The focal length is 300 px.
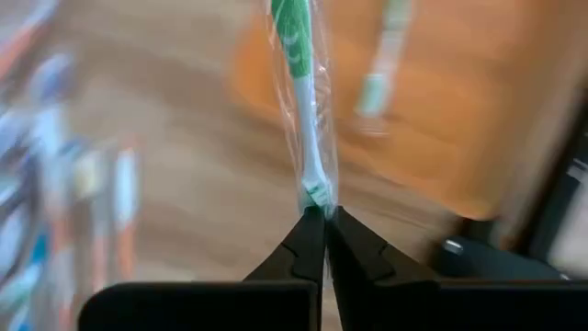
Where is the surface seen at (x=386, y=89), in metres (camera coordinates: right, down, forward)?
(0.069, -0.060, 0.235)

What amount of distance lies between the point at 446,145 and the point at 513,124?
5.9 centimetres

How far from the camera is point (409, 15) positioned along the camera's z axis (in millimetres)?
230

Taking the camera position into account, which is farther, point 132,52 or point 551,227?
point 551,227

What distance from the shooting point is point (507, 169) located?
24.9 cm

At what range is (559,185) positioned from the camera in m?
0.250

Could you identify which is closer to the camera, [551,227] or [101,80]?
[101,80]

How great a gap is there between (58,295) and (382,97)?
312 millimetres

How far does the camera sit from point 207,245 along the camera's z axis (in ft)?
0.811

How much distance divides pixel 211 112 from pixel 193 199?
71 millimetres

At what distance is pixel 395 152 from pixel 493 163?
0.085 meters

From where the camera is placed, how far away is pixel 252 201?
245 millimetres

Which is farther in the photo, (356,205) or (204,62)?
(356,205)

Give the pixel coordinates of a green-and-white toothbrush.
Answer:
(303,101)

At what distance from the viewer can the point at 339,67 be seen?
23.3cm

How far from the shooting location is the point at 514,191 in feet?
0.825

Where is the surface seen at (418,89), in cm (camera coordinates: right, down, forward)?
(9.5, -6.1, 23.6)

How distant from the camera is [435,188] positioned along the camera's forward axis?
24.9 cm
